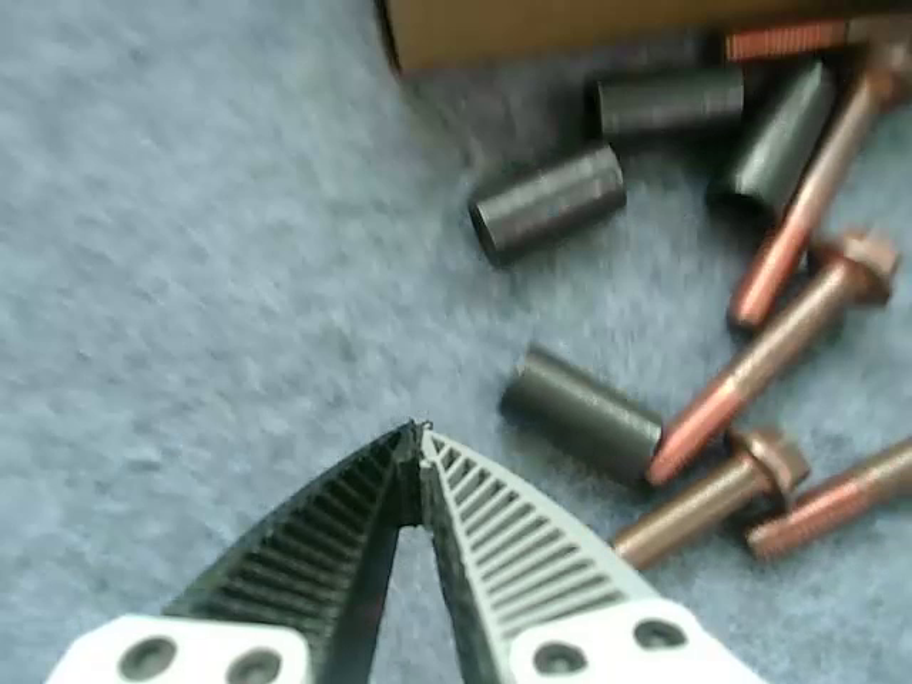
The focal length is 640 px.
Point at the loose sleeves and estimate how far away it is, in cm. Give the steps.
Position in the image: (583, 416)
Edge pixels: (511, 374), (652, 456)
Apparent size = sqrt((652 - 511)**2 + (456 - 374)**2) = 163 px
Actual size ~ 3.4 cm
Distance = focal length * actual size / apparent size = 640 * 3.4 / 163 = 13.3 cm
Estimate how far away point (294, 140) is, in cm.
16.8
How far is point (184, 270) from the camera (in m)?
0.164
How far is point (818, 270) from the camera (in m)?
0.152
